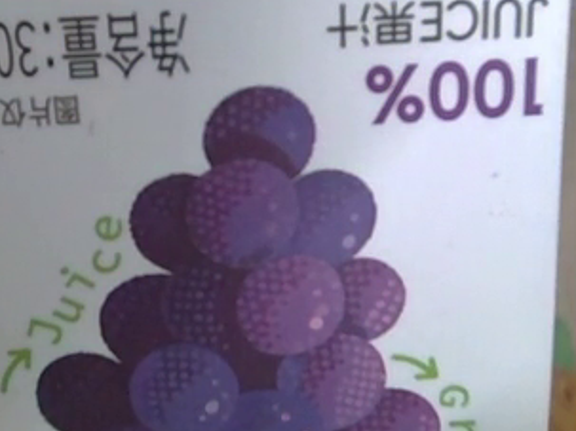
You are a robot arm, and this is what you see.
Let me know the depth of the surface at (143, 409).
I'd estimate 6 centimeters.
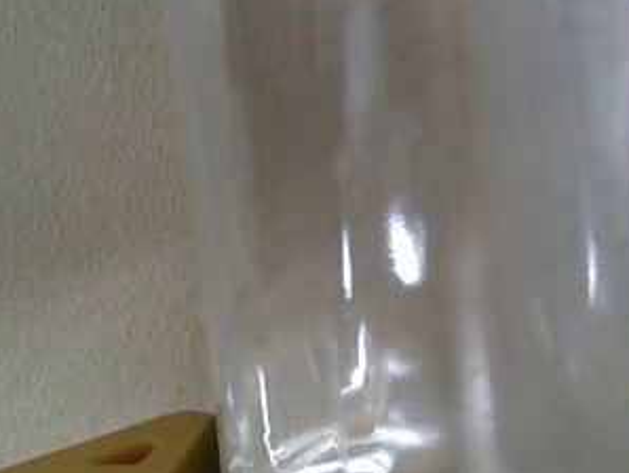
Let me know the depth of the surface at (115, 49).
I'd estimate 12 centimeters.
